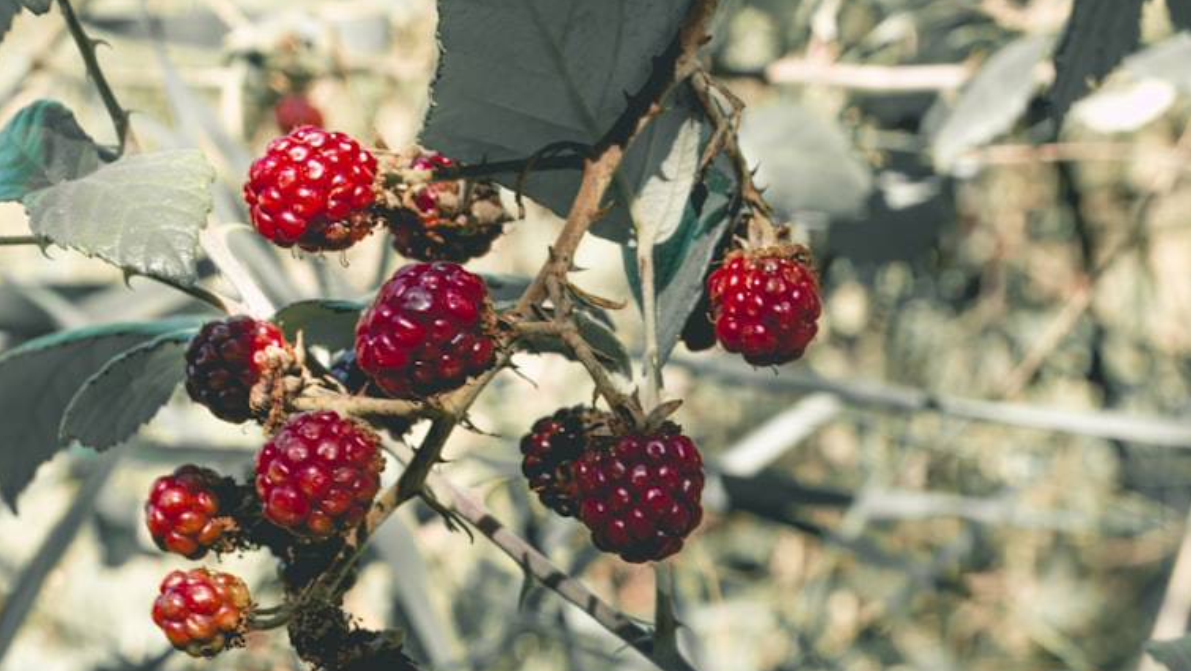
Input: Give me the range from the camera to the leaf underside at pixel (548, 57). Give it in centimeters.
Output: 22.4 centimeters
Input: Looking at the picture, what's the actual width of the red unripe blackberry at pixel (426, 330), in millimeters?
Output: 14 millimeters
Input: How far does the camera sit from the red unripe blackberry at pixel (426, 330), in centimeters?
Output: 21.3 centimeters
